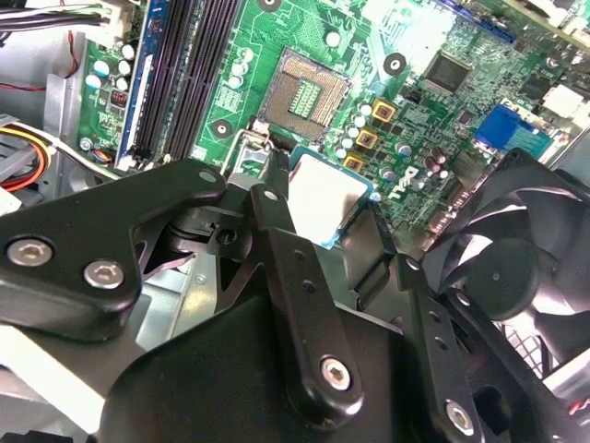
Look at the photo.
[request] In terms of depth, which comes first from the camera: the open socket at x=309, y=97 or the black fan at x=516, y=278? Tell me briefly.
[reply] Should be the black fan.
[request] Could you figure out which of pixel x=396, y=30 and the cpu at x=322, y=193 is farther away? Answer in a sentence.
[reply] The farther one is pixel x=396, y=30.
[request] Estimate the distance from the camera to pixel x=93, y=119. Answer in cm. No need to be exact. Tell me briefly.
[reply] About 22 cm from the camera.
